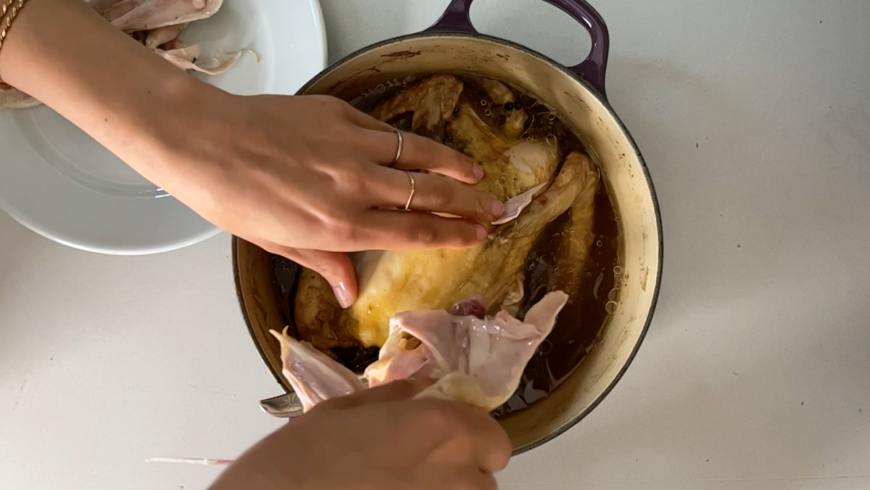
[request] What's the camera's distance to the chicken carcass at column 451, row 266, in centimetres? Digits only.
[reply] 53.5
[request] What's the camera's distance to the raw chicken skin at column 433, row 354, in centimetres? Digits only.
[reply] 44.0
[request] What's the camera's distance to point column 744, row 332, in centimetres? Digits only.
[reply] 57.9
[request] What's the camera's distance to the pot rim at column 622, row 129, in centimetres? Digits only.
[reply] 50.3
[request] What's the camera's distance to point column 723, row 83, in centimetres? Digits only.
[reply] 59.5
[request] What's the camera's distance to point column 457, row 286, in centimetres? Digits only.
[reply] 54.3
